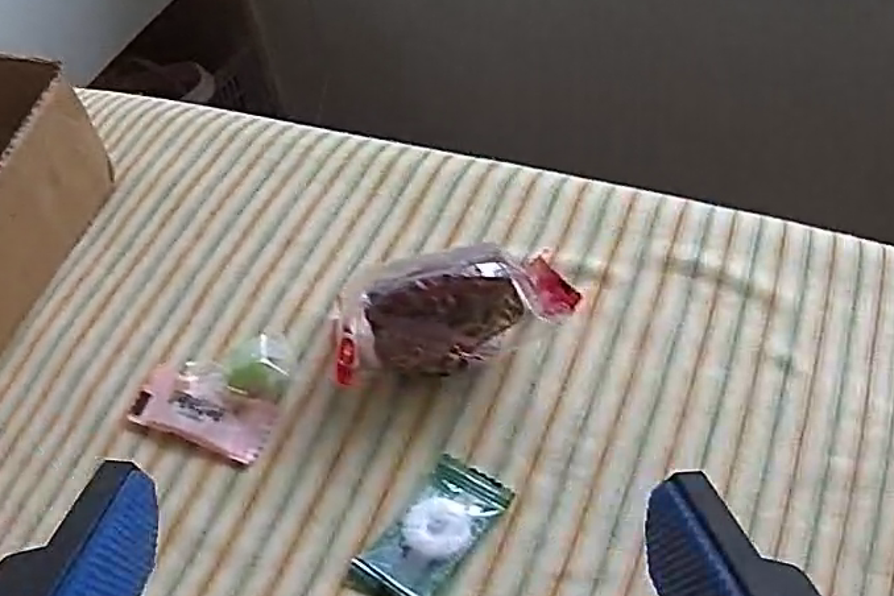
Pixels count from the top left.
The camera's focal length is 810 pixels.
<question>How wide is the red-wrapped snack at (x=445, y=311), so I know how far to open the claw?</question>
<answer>3.6 centimetres.</answer>
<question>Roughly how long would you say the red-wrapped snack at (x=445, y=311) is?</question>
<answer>6.9 centimetres.</answer>
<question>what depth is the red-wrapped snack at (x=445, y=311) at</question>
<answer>23.5 centimetres.</answer>
